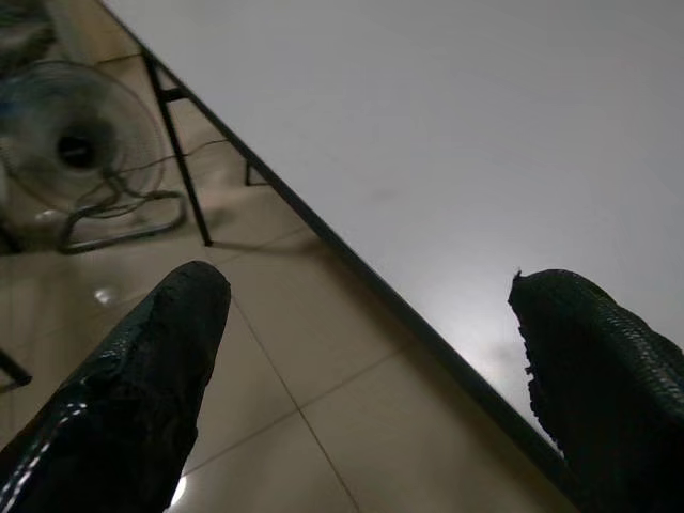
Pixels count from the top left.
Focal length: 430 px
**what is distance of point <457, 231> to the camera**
0.221 m

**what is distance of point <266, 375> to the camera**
0.953 m

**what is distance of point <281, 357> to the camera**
0.983 m

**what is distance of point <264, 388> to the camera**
0.930 m

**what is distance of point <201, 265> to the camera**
0.097 m

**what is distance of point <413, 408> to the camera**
0.881 m

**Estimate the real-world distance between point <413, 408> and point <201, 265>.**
0.864 m

